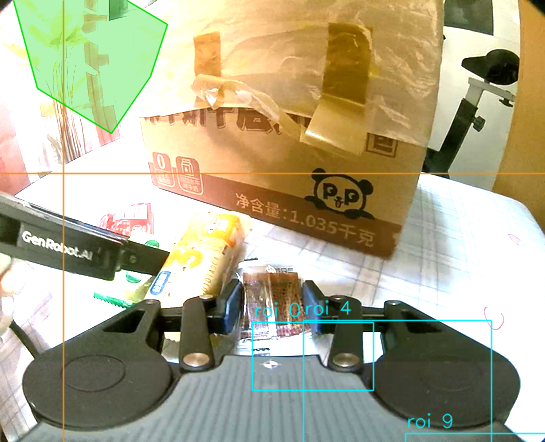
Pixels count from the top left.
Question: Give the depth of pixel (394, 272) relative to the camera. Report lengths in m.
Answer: 0.181 m

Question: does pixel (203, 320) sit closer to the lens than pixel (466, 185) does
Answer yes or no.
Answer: yes

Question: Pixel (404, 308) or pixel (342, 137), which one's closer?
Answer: pixel (404, 308)

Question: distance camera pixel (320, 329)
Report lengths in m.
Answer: 0.093 m

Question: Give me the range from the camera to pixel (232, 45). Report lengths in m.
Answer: 0.152 m

